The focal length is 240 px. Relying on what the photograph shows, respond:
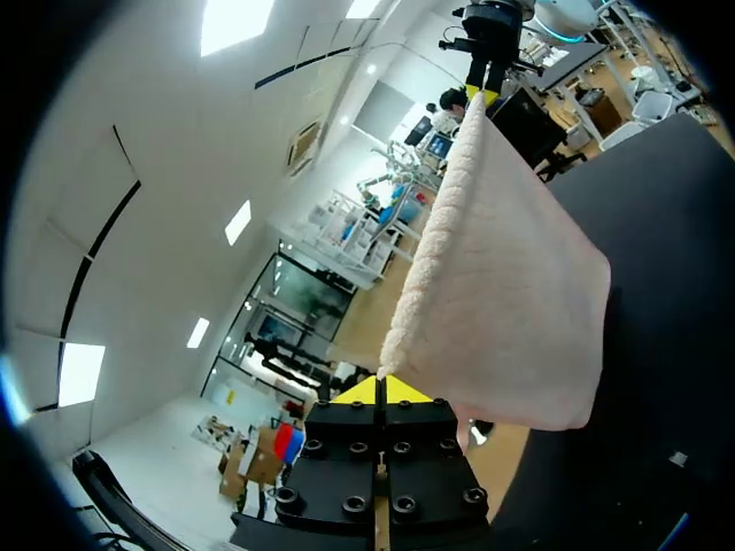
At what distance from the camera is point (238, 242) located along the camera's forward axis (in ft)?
10.231

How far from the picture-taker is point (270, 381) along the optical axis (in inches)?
163.44

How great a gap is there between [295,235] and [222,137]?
7.978 ft

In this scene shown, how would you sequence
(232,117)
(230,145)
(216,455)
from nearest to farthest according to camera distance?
(232,117) → (230,145) → (216,455)

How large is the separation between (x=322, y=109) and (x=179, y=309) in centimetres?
326.7

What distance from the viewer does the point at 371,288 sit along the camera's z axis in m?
4.508

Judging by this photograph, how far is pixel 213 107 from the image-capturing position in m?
1.100

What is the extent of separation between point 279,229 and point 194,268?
1.749m

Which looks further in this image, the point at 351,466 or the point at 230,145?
the point at 230,145

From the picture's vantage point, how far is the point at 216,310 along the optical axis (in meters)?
3.514

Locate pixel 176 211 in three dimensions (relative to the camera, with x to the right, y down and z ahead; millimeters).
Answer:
(-1721, -624, 1483)

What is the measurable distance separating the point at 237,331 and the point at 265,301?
862 mm

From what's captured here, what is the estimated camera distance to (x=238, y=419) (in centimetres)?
354.6

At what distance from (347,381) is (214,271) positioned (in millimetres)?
2329

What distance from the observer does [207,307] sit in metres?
3.114

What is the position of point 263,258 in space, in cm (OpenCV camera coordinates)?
(-225.5, -50.9, 443.8)

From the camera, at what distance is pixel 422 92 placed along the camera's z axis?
339.3cm

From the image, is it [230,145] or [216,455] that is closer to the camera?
[230,145]

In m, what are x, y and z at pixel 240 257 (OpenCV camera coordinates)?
(-2.209, -0.434, 3.477)

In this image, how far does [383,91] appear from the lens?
3529 mm

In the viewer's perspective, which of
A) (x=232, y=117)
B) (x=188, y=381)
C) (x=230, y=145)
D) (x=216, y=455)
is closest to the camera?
(x=232, y=117)

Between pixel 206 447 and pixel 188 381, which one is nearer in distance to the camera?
pixel 206 447

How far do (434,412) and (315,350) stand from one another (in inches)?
196.42
